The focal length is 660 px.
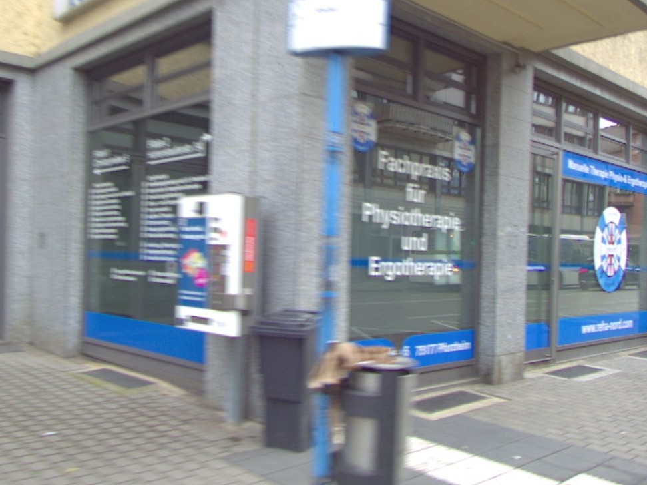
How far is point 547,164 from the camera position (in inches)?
344

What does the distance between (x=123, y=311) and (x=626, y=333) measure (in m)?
7.37

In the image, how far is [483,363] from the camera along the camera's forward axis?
7.36 m

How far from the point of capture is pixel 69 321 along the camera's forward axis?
301 inches

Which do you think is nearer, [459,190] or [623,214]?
[459,190]

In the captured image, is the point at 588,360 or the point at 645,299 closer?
the point at 588,360

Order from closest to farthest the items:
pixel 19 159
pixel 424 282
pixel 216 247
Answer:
pixel 216 247
pixel 424 282
pixel 19 159

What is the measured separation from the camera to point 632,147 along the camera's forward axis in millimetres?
10473

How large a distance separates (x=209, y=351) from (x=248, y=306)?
3.74 ft

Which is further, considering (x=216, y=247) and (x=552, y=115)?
(x=552, y=115)

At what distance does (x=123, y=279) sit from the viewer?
23.7ft

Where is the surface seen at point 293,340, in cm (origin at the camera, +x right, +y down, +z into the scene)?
(-22, 65, 455)

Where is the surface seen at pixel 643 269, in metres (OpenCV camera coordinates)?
(5.06, 0.44, 11.42)

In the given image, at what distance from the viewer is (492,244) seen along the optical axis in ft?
24.1

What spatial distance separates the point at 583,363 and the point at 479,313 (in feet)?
7.78

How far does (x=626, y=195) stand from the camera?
11.6m

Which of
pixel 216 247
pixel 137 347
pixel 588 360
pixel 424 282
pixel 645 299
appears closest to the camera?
pixel 216 247

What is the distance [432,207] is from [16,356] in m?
5.09

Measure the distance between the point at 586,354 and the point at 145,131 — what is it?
774 centimetres

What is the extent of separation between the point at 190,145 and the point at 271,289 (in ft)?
6.16

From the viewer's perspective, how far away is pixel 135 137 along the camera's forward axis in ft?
38.5

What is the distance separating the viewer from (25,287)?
833 cm

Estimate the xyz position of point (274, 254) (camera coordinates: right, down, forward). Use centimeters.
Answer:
(-40, 10, 526)
